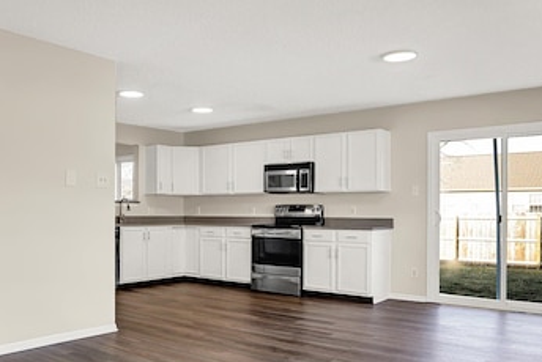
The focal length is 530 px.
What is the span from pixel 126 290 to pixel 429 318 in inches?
144

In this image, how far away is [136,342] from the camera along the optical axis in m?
3.94

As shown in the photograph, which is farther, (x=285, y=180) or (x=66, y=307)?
(x=285, y=180)

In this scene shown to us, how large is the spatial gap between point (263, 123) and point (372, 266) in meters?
2.63

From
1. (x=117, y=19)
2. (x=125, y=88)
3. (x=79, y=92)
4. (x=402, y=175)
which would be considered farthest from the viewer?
(x=402, y=175)

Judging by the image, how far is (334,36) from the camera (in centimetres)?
395

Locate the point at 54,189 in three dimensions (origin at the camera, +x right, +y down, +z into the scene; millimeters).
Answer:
(-1644, 64, 3838)

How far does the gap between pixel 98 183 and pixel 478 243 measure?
405cm

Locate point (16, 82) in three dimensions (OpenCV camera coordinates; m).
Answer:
(-1.82, -0.71, 3.63)

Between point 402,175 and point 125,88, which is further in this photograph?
point 402,175

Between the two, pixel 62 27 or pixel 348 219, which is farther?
pixel 348 219

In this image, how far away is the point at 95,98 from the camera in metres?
4.18

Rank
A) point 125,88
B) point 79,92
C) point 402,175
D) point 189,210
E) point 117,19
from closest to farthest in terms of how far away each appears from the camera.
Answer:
point 117,19, point 79,92, point 125,88, point 402,175, point 189,210

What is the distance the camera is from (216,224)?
315 inches

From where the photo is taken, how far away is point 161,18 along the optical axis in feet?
11.3

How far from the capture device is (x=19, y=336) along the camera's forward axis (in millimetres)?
3560

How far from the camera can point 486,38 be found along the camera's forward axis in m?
4.07

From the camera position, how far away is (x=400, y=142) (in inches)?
255

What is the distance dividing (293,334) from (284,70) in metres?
2.29

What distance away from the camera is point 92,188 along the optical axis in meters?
4.13

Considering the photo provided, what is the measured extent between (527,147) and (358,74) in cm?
205

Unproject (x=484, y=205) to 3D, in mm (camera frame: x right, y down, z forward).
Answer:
(2219, 273, 5961)

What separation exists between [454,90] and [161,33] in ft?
10.8
